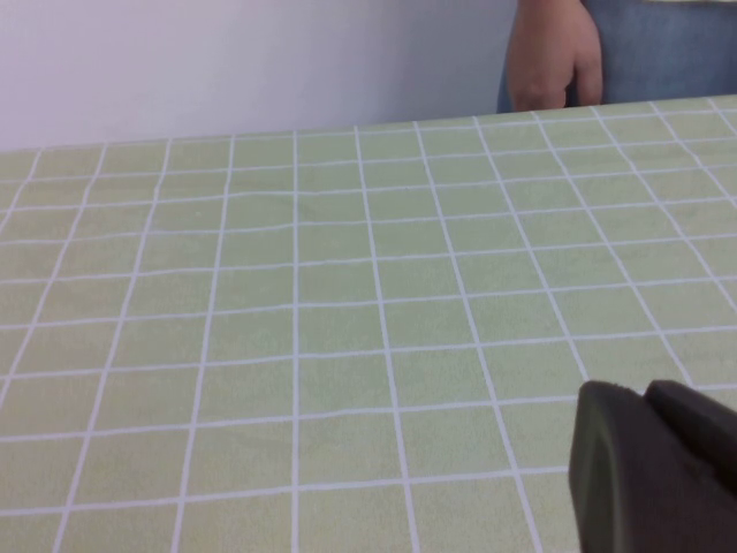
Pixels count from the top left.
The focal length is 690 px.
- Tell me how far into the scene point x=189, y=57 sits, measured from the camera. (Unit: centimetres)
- 64.4 cm
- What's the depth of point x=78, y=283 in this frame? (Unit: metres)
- 0.433 m
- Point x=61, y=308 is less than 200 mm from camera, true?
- no
